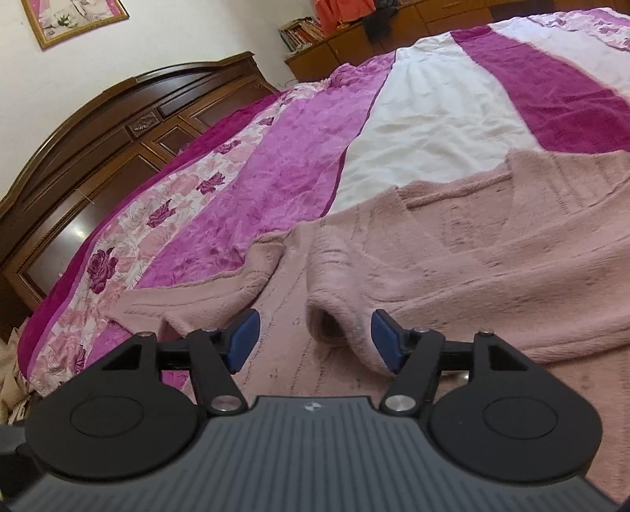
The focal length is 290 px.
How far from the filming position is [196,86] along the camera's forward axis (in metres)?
1.375

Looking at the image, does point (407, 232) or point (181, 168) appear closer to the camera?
point (407, 232)

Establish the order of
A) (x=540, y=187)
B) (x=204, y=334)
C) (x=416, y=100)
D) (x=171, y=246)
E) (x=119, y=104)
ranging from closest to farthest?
(x=204, y=334), (x=540, y=187), (x=416, y=100), (x=171, y=246), (x=119, y=104)

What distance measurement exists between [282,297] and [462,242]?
6.88 inches

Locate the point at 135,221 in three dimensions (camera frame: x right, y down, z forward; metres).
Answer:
(-0.483, -0.065, 0.689)

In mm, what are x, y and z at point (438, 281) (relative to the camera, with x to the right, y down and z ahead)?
(89, 25, 197)

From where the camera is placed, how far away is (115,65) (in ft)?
3.270

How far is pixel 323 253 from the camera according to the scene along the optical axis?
0.205 m

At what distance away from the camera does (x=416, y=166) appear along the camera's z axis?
0.351 meters

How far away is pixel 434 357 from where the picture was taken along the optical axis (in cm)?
7.4

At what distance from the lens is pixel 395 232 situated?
0.274 m

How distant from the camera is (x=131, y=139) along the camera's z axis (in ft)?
3.471

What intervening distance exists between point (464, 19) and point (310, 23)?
131.6 centimetres

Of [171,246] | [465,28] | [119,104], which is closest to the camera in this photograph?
[171,246]

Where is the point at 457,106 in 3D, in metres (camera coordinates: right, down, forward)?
(0.241, -0.235, 0.413)

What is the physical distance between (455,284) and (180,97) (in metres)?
1.583

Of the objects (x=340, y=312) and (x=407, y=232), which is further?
(x=407, y=232)

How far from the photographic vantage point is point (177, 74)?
127.7 centimetres

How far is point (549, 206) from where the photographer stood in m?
0.190

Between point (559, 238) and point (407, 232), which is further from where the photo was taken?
point (407, 232)

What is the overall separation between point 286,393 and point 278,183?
1.342 feet

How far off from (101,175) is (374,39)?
6.649ft

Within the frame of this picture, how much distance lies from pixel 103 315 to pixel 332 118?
0.729 meters
